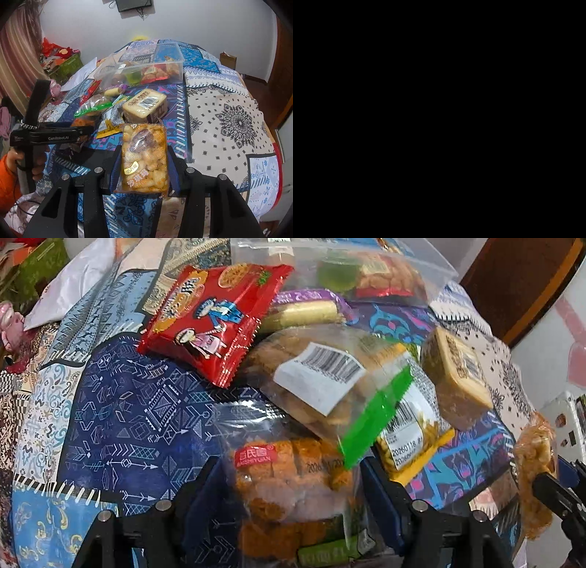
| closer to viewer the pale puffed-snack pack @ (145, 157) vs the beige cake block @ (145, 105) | The pale puffed-snack pack |
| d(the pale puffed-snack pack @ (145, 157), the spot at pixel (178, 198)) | 7.2 cm |
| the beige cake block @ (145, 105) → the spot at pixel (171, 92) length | 10.3 cm |
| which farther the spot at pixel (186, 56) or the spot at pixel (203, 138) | The spot at pixel (186, 56) |
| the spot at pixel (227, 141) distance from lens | 14.4 cm |
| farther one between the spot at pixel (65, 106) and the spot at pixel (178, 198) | The spot at pixel (65, 106) |
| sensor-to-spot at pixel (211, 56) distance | 43.6 cm |
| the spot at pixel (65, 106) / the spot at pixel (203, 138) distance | 50.3 cm |
